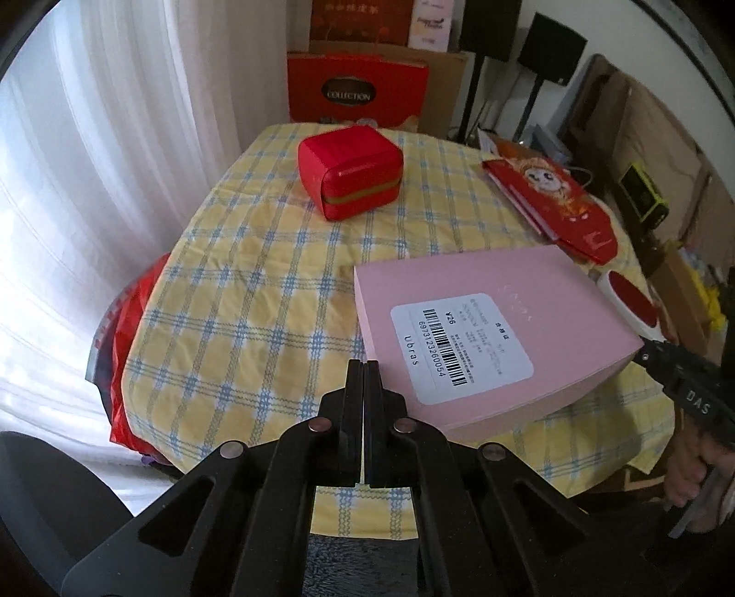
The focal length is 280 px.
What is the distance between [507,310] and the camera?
0.138 m

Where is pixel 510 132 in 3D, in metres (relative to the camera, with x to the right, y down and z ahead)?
(0.579, -0.650, 0.885)

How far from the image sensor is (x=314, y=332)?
194 mm

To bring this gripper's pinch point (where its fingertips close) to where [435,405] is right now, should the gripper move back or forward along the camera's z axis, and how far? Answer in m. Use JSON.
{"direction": "back", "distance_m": 0.025}

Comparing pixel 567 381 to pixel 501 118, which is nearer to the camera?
pixel 567 381

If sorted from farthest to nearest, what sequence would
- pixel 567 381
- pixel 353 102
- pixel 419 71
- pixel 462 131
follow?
pixel 462 131, pixel 353 102, pixel 419 71, pixel 567 381

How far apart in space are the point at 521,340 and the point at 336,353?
11.6cm

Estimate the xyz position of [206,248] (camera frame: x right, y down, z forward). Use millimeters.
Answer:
(-148, -44, 231)

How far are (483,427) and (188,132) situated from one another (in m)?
0.453

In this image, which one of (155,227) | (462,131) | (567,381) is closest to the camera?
(567,381)

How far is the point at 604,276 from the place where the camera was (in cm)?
22.7

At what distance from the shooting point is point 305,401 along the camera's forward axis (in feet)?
0.550

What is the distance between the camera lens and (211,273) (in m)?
0.217

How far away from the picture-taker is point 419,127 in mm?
626

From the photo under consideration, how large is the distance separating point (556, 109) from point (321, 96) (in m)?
0.934

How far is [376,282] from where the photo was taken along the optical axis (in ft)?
0.535

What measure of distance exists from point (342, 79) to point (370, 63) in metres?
0.069

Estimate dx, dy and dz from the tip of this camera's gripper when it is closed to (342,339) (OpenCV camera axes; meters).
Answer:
(-0.016, -0.005, 0.061)

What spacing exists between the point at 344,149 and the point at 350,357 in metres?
0.166

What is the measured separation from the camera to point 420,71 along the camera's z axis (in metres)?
0.434

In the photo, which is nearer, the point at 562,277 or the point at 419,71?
the point at 562,277

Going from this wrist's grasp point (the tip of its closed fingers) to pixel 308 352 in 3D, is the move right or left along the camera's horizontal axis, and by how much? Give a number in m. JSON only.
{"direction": "left", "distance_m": 0.038}

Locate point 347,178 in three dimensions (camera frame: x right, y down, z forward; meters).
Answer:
(-0.014, -0.093, 0.211)

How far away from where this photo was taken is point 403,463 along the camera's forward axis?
0.213ft

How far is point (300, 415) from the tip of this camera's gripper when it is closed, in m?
0.065

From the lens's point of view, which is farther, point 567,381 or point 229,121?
point 229,121

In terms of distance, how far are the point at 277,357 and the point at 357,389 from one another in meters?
0.104
